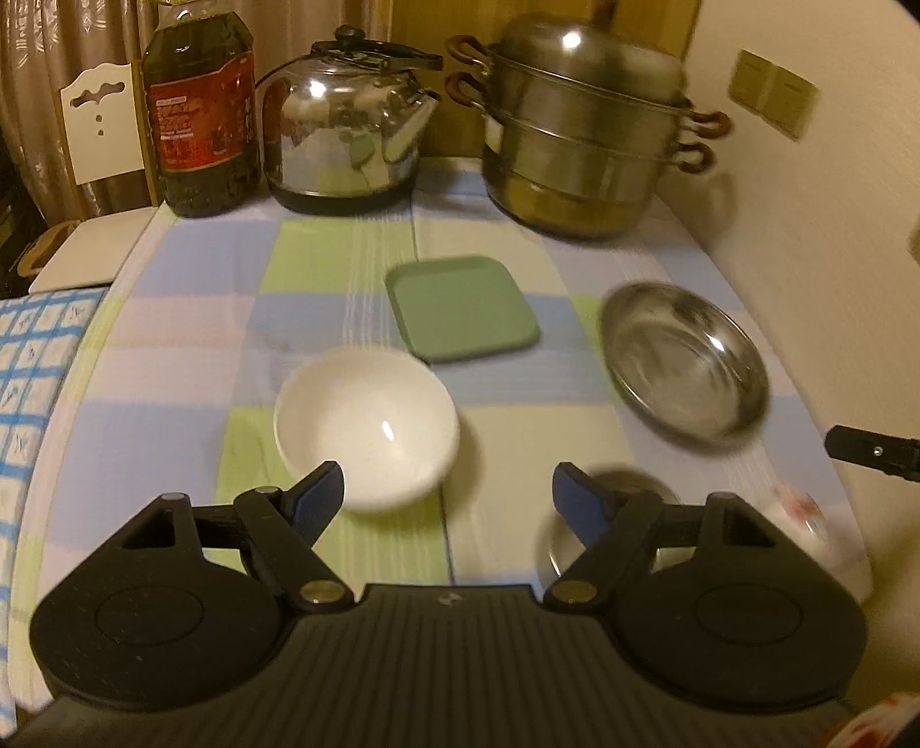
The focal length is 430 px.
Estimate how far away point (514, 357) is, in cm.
40.8
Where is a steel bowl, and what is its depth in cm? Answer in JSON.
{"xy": [688, 370], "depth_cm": 40.8}
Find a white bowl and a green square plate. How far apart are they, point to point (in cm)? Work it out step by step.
White bowl: at (372, 411), depth ≈ 32.1 cm
Green square plate: at (455, 307), depth ≈ 43.4 cm
Difference in the image plane ≈ 11.3 cm
Depth difference = 43.4 - 32.1 = 11.3 cm
Distance = √(difference in the image plane² + depth difference²) = √(11.3² + 11.3²) = 16.0 cm
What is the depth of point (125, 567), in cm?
5.4
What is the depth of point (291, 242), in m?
0.491
